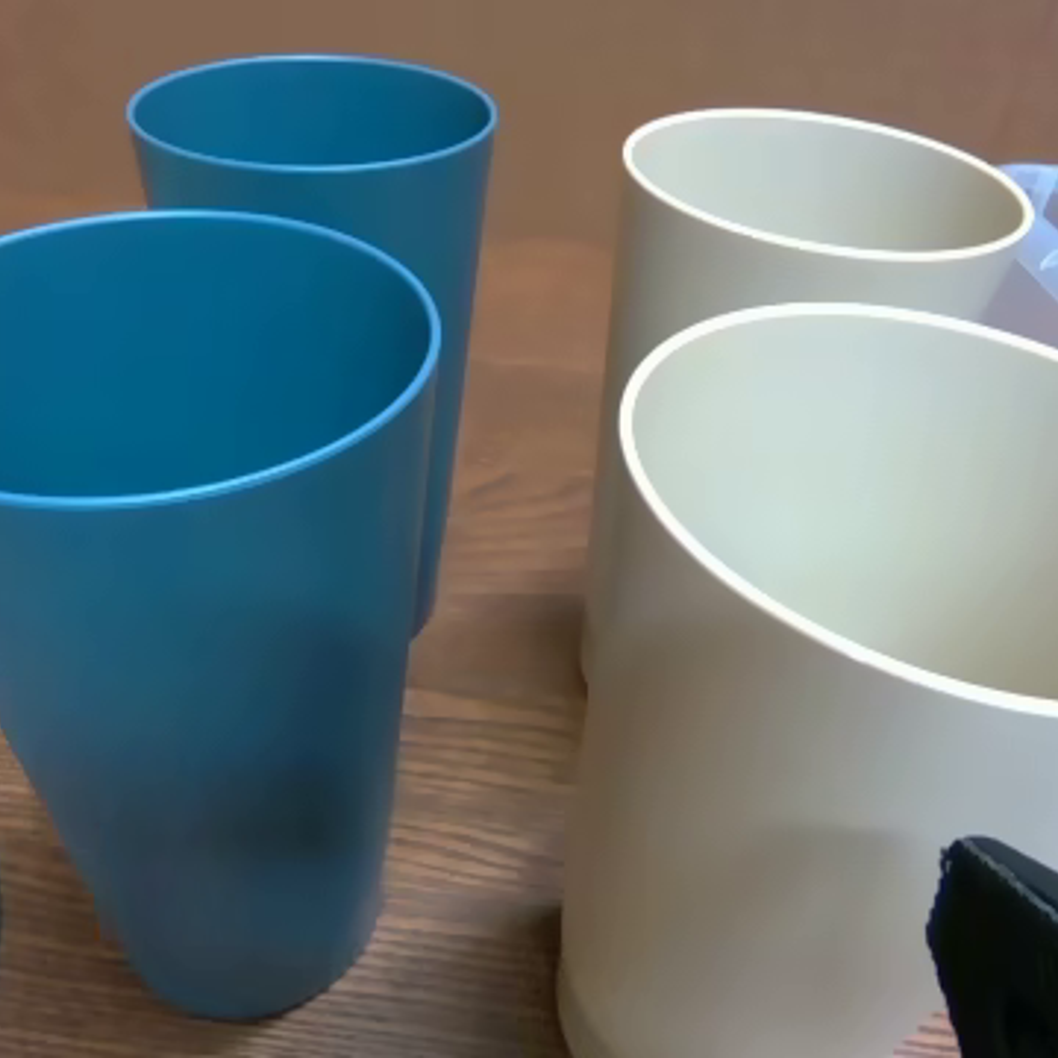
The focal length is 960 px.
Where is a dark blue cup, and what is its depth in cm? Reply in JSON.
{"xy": [163, 559], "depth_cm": 12.0}
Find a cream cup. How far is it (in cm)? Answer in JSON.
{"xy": [912, 677], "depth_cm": 9.9}
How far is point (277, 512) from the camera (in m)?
0.122
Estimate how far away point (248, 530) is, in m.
0.121
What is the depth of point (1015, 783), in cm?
10.5
